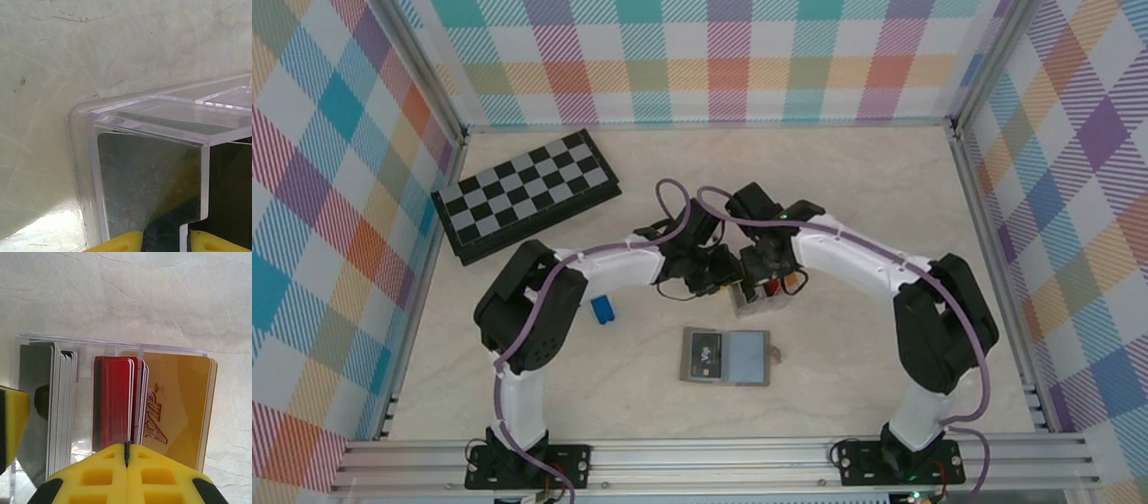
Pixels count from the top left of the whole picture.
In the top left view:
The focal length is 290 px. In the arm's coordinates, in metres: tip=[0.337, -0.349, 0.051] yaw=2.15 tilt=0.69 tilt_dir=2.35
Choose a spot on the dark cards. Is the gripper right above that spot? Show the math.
Dark cards: pixel (248, 182)
Where the gripper would land: (165, 247)
Error right in the image: about 0.015 m
Error up in the image: about 0.026 m
Image right, in the arm's axes = (cos(yaw), sin(yaw)) = (cos(2.15), sin(2.15)) = (-0.547, 0.837)
Image up, in the arm's axes = (-sin(yaw), cos(yaw)) = (-0.837, -0.547)
Move = error right * image right + error up * image up = 0.015 * (-0.547, 0.837) + 0.026 * (-0.837, -0.547) = (-0.030, -0.002) m
New position = tip + move = (0.337, -0.349) + (-0.030, -0.002) = (0.307, -0.351) m
Distance to move = sqrt((-0.030)^2 + (-0.002)^2) = 0.030 m
Lined up (within 0.02 m)? 0.030 >= 0.02, so no
